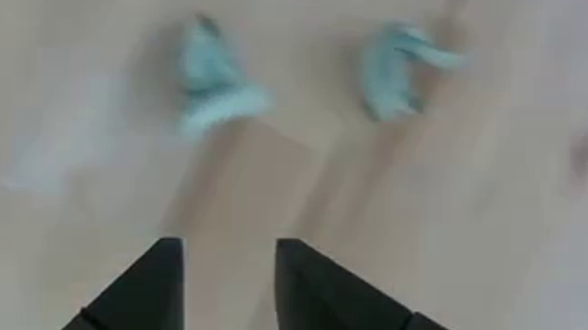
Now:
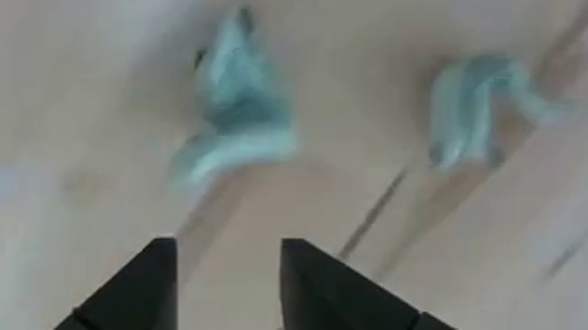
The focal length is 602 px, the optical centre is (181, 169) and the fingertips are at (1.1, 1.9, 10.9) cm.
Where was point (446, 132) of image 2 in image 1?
[375, 93]
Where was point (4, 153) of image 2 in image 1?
[13, 158]
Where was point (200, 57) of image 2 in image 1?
[178, 54]
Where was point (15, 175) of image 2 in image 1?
[23, 177]
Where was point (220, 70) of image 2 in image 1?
[192, 60]
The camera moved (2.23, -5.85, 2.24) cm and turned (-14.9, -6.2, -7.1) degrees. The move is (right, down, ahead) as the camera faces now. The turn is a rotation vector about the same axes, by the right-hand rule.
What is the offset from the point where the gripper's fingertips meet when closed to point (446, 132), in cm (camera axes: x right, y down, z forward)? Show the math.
Same point in image 1: (375, 93)
Lens distortion: small
With the camera's turn undone = (375, 93) rotated by (14.9, 6.2, 7.1) degrees = (485, -50)
Disparity in y = -50 - 132 = -182 px
Pixels from centre = -50 - 169 = -219 px
Depth = (focal length · move down - pixels from centre · move ahead) / disparity = (602 · (-5.85) - (-219) · 2.24) / (-182) = (-3521.7 - (-490.56)) / (-182) = -3031.14 / (-182) = 16.7 cm
Right of the camera = (x - centre x) · depth / focal length = (446 - 181) · 16.7 / 602 = 7.4 cm
Down from the camera = (y - centre y) · depth / focal length = (132 - 169) · 16.7 / 602 = -1.0 cm
Offset = (right, down, depth) - fingertips = (7.4, -1.0, 16.7) - (1.1, 1.9, 10.9) = (6.3, -2.9, 5.8) cm
Between the fingers? no
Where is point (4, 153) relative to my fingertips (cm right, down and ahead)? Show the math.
Same point in image 1: (13, 158)
Lens distortion: small
With the camera's turn undone = (13, 158) rotated by (14.9, 6.2, 7.1) degrees = (88, -18)
Disparity in y = -18 - 153 = -171 px
Pixels from centre = -18 - 169 = -187 px
Depth = (focal length · move down - pixels from centre · move ahead) / disparity = (602 · (-5.85) - (-187) · 2.24) / (-171) = (-3521.7 - (-418.88)) / (-171) = -3102.82 / (-171) = 18.1 cm
Right of the camera = (x - centre x) · depth / focal length = (4 - 181) · 18.1 / 602 = -5.3 cm
Down from the camera = (y - centre y) · depth / focal length = (153 - 169) · 18.1 / 602 = -0.5 cm
Offset = (right, down, depth) - fingertips = (-5.3, -0.5, 18.1) - (1.1, 1.9, 10.9) = (-6.4, -2.4, 7.2) cm
Between the fingers? no
